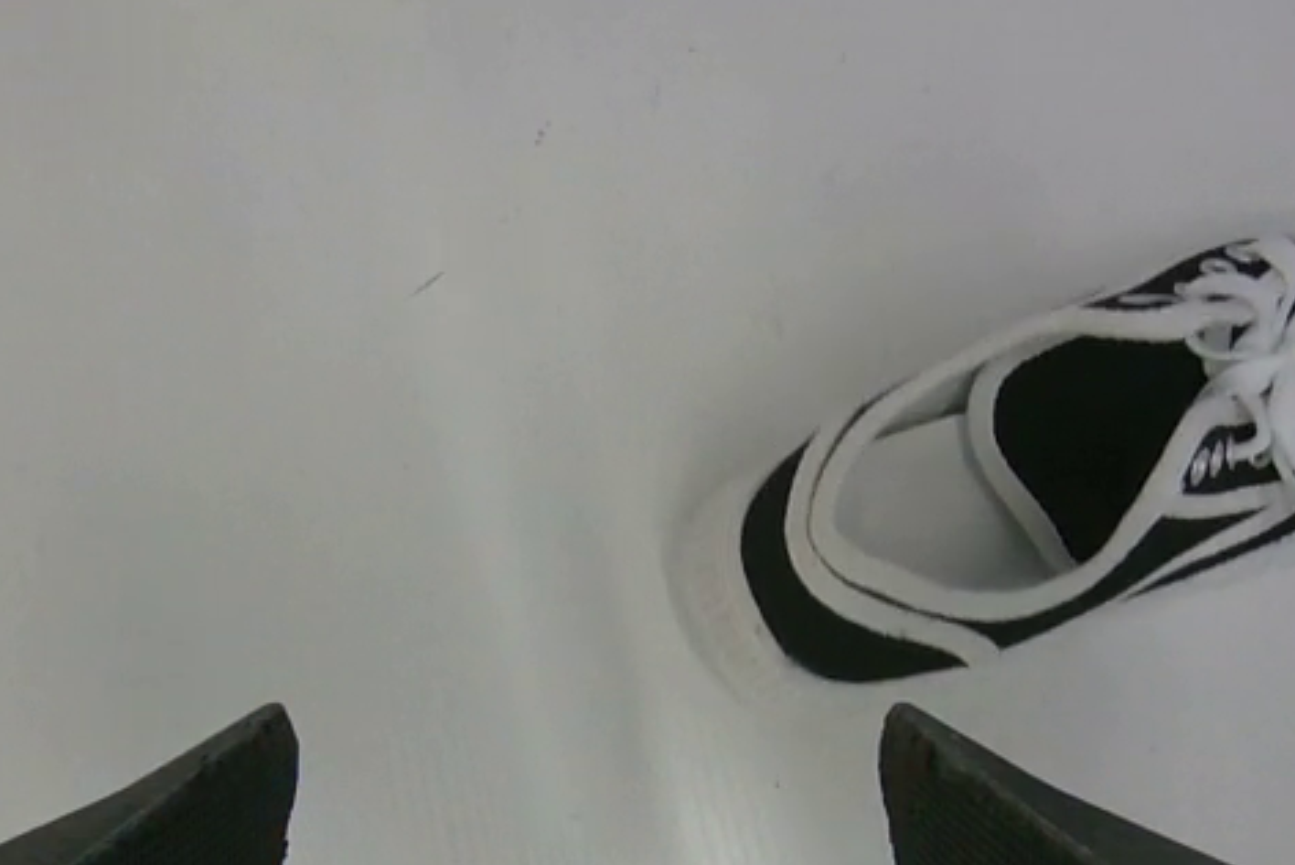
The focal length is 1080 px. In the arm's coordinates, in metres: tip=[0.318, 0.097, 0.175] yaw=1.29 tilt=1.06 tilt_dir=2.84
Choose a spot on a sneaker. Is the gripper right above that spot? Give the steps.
Sneaker: at (1164, 429)
Where the gripper would land: (568, 767)
Gap right in the image ≈ 0.148 m
Gap up in the image ≈ 0.080 m
Image right, in the arm's axes = (cos(yaw), sin(yaw)) = (cos(1.29), sin(1.29)) = (0.277, 0.961)
Image up, in the arm's axes = (-sin(yaw), cos(yaw)) = (-0.961, 0.277)
Move = gap right × image right + gap up × image up = 0.148 × (0.277, 0.961) + 0.080 × (-0.961, 0.277) = (-0.036, 0.164) m
Goal = tip + move = (0.318, 0.097) + (-0.036, 0.164) = (0.282, 0.261) m
Length of the move = √((-0.036)² + 0.164²) = 0.168 m
Lined up (within 0.02 m)? 0.168 ≥ 0.02, so no
